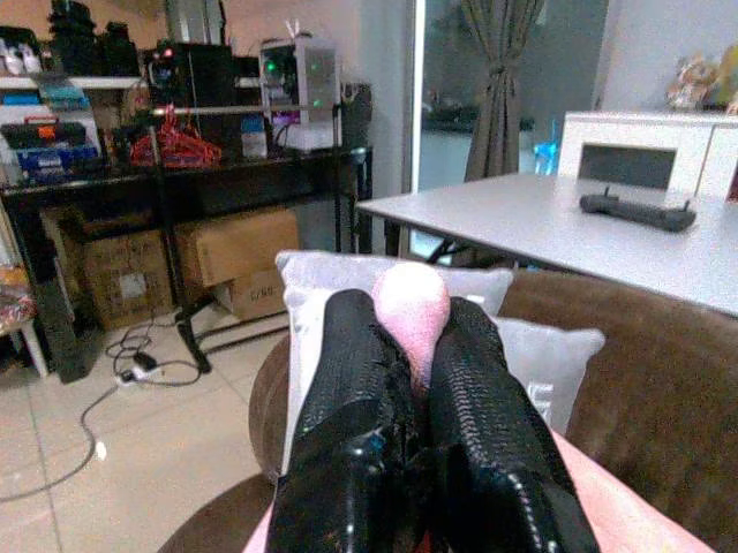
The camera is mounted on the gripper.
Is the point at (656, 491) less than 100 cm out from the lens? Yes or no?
Yes
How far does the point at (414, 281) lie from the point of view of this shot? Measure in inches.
3.1 in
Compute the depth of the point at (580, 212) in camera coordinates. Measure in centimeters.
95.9 cm
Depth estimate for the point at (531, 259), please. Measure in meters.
0.736 m
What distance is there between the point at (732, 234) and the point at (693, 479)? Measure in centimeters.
59.6 cm
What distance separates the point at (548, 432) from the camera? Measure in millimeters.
62 mm
